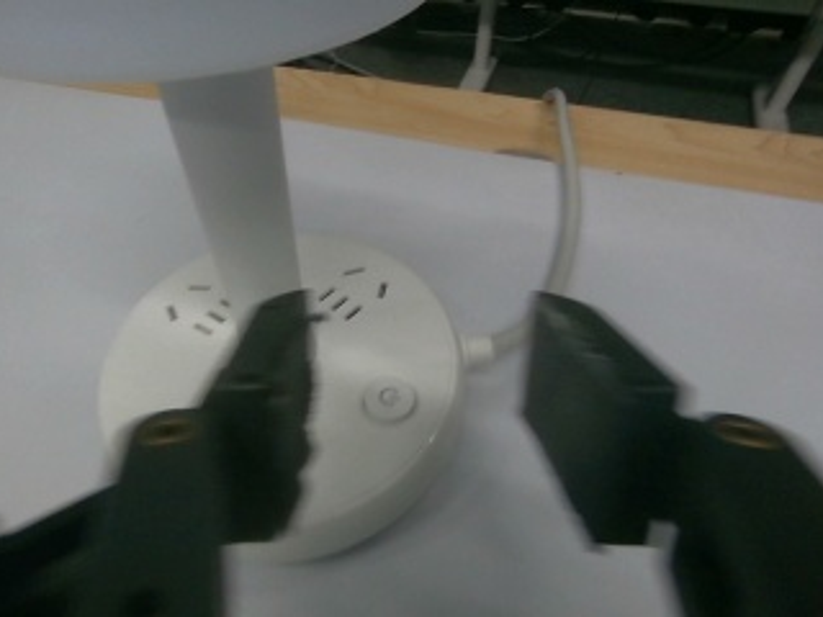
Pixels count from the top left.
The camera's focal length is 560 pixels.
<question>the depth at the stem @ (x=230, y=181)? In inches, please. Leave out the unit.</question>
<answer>4.7</answer>
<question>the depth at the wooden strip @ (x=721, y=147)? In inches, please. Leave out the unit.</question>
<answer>13.1</answer>
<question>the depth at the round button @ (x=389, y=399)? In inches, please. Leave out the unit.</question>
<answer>6.6</answer>
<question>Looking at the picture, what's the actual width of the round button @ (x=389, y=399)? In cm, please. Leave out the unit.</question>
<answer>1.6</answer>
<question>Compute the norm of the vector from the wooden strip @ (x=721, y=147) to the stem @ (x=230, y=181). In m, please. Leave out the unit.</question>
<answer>0.330</answer>
